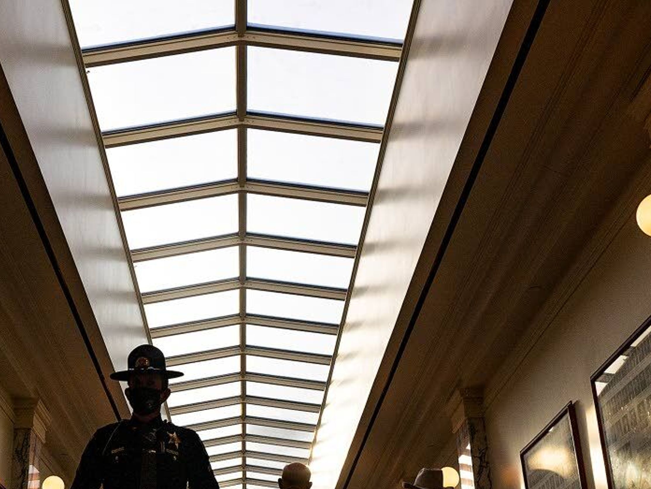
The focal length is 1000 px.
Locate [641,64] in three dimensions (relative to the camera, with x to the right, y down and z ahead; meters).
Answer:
(1.89, -1.08, 6.17)

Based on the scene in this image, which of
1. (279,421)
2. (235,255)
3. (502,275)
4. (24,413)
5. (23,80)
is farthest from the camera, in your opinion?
(279,421)

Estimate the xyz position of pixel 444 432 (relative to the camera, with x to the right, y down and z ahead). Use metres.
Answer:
(1.61, 2.56, 13.80)

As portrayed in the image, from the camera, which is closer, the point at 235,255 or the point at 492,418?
the point at 492,418

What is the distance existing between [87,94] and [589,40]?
517 cm

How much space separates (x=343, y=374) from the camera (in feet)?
50.1

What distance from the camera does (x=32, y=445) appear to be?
38.0 feet

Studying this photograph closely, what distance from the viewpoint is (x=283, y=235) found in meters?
13.5

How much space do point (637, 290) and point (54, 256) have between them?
476cm

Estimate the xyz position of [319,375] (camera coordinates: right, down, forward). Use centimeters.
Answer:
(-11, 226, 1735)

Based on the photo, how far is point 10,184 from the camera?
289 inches

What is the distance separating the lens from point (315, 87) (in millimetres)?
10362

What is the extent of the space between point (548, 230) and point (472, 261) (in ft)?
3.05

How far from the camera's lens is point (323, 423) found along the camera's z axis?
1867 cm

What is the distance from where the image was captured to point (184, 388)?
17912 mm

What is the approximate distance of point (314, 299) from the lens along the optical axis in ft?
49.1

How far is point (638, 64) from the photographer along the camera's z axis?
6.18m

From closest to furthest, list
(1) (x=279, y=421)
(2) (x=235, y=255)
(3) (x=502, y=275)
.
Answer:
(3) (x=502, y=275) → (2) (x=235, y=255) → (1) (x=279, y=421)

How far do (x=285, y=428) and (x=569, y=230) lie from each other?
1319cm

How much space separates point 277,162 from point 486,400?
3.71 meters

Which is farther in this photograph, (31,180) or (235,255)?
(235,255)

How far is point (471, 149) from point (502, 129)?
391 millimetres
